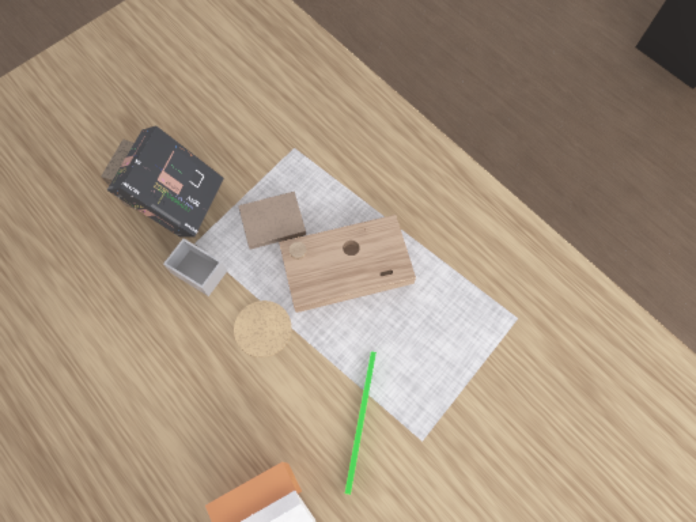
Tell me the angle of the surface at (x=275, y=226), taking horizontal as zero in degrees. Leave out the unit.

0

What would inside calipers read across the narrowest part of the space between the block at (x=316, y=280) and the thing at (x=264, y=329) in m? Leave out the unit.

0.011

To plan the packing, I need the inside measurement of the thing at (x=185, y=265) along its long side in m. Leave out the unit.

0.067

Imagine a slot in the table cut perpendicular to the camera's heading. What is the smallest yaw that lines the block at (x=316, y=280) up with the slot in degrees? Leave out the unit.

14

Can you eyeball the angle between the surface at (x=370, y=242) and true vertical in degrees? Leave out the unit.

90

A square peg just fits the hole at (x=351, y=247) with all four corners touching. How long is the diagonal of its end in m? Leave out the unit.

0.026

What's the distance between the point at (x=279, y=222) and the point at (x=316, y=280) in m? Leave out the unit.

0.122

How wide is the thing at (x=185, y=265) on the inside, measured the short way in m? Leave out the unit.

0.043

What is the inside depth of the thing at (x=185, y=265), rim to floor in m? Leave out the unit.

0.037

